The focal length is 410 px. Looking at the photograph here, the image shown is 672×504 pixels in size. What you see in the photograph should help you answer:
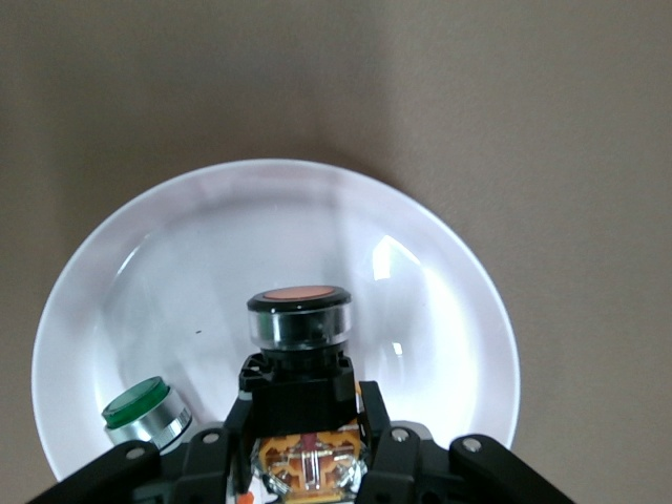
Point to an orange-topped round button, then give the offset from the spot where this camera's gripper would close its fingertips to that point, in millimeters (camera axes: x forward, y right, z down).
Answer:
(298, 297), offset (-34, -2, -46)

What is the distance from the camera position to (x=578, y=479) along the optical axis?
188 millimetres

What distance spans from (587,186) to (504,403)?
3.66 inches

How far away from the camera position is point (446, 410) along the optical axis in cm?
17.4

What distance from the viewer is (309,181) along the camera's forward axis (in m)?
0.150

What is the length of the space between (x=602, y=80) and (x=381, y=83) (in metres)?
0.085

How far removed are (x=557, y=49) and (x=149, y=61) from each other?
15.2cm

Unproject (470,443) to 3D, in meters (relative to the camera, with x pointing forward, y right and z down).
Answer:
(0.108, 0.035, 0.051)

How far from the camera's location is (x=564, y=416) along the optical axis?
7.14 inches

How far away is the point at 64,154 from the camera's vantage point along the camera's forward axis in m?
0.154

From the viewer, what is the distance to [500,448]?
10.7 cm

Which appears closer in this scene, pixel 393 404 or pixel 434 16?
pixel 434 16

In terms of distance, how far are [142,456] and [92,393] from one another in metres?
0.074

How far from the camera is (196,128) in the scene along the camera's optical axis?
0.504ft

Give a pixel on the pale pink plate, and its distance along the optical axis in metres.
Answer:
(441, 242), 0.155 metres

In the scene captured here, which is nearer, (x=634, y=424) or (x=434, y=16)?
(x=434, y=16)

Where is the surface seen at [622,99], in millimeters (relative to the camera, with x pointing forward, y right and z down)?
(156, 110, -60)

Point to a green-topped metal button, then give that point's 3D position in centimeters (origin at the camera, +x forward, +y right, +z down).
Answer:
(142, 410), at (14.6, -7.1, 5.7)

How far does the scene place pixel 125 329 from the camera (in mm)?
162
